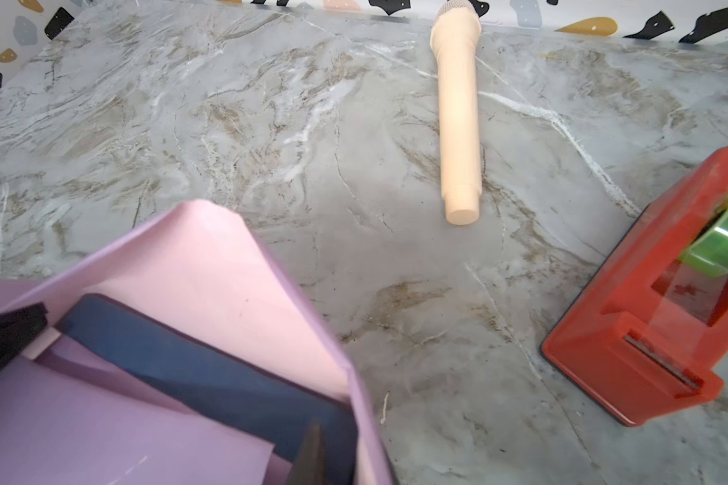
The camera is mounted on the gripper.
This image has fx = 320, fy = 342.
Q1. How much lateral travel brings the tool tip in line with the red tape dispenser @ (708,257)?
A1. Right by 19.6 centimeters.

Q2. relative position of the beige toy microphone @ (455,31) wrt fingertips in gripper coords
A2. Right by 11.3 centimeters, up by 12.7 centimeters, forward by 30.3 centimeters.

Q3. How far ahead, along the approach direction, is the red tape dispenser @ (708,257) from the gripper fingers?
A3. 8.6 centimeters.

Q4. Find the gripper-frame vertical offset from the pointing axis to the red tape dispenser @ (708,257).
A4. Up by 1.0 centimeters.

